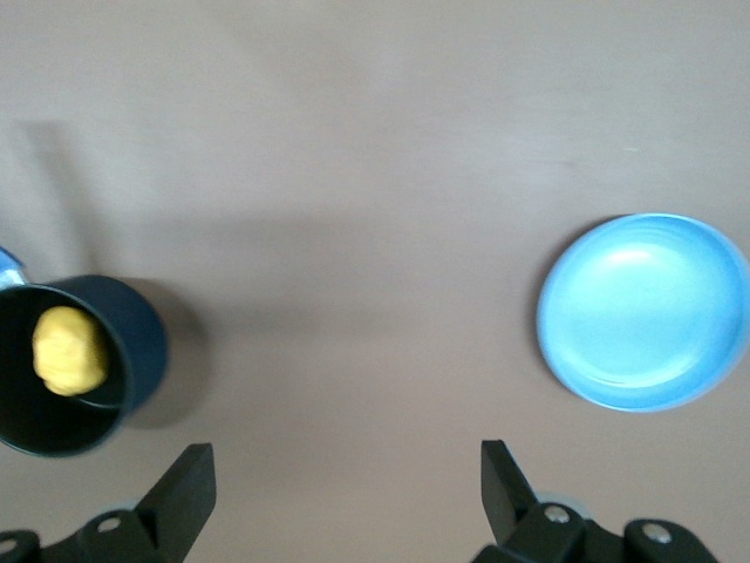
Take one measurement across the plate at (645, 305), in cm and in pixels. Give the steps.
Real span ≈ 19.5 cm
Edges: (643, 214), (643, 411)
Span in pixels = 411 − 214 = 197 px
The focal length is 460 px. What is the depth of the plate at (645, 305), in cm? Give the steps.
Distance = focal length × real span ÷ span in pixels = 460 × 19.5 ÷ 197 = 45.5 cm
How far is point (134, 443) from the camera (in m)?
0.52
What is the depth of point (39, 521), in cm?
54.0
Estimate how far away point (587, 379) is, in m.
0.45
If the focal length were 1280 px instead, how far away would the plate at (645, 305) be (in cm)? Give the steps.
Distance = focal length × real span ÷ span in pixels = 1280 × 19.5 ÷ 197 = 126.7 cm
